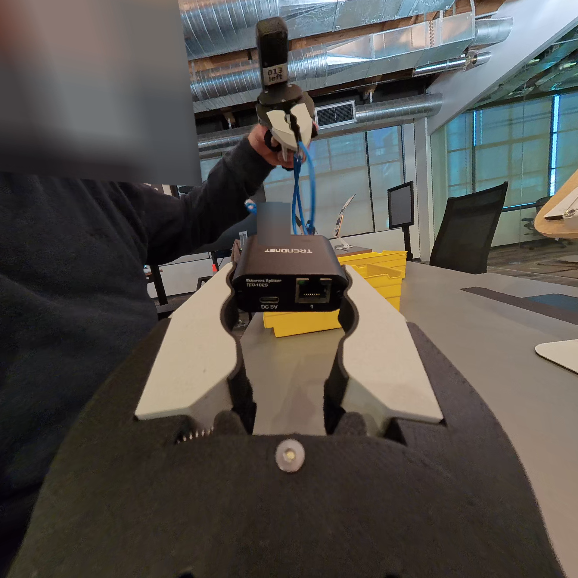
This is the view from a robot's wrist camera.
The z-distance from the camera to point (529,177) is 185.4 in.
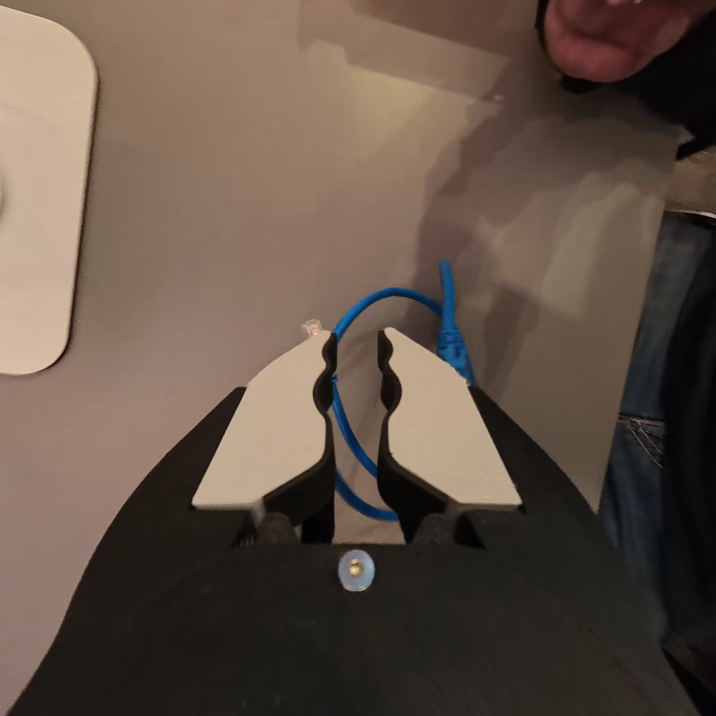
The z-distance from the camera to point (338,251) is 9.3 in.
